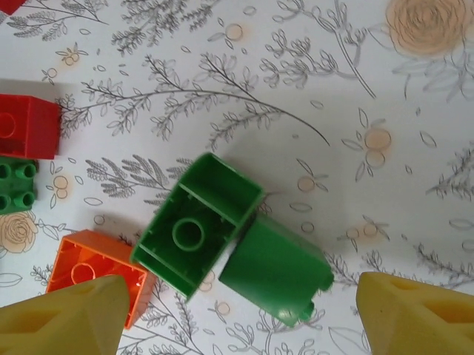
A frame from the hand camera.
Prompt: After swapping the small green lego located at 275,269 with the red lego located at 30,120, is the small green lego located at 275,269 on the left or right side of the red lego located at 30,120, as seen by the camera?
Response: left

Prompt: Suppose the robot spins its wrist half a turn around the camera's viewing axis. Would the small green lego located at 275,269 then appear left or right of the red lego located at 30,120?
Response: left

